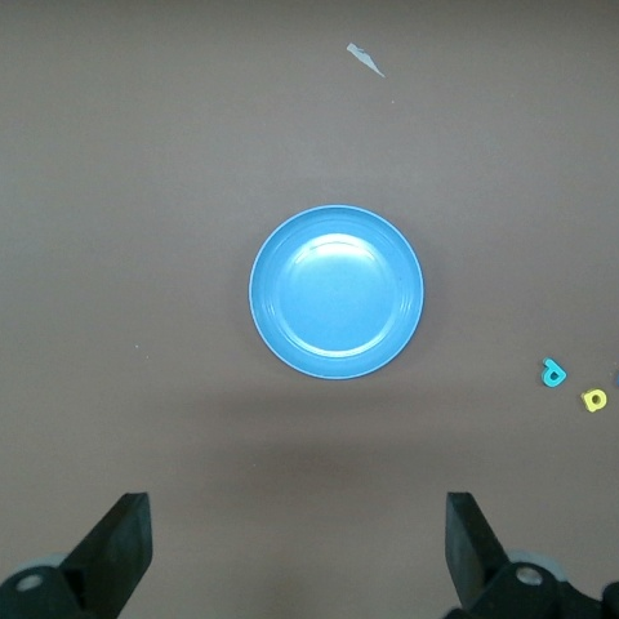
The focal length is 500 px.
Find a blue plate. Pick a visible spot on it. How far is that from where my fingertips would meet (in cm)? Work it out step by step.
Where the fingertips would meet: at (300, 504), depth ~ 16.4 cm
Blue plate: at (337, 274), depth ~ 58.1 cm
Forward = object depth - fingertip depth = 58.1 - 16.4 = 41.7 cm
Right of the fingertips ~ 1.7 cm
Down from the fingertips ~ -11.0 cm
Total distance = sqrt(forward**2 + right**2 + down**2) = sqrt(41.7**2 + 1.7**2 + (-11.0)**2) = 43.2 cm
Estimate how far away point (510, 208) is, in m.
0.580
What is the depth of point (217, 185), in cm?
58.2
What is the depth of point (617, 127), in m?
0.571
